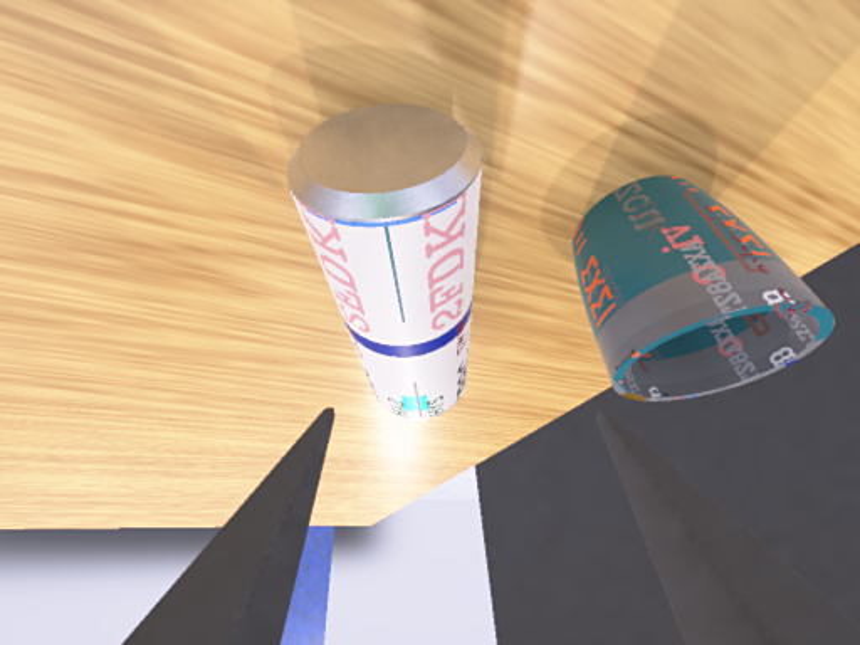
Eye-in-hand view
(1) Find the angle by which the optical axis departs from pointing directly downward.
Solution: approximately 54 degrees
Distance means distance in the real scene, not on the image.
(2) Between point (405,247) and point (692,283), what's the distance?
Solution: approximately 8.4 cm
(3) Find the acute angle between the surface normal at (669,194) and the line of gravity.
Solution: approximately 82 degrees
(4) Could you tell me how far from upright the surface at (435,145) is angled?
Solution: approximately 0 degrees
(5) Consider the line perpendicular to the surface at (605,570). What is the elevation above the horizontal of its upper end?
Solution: approximately 0 degrees
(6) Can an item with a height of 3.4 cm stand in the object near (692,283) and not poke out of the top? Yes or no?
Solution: yes
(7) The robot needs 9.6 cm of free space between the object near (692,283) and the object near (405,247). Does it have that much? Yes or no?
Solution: no
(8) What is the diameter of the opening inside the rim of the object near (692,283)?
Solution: approximately 5.5 cm
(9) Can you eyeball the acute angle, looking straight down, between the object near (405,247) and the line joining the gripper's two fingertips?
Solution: approximately 87 degrees
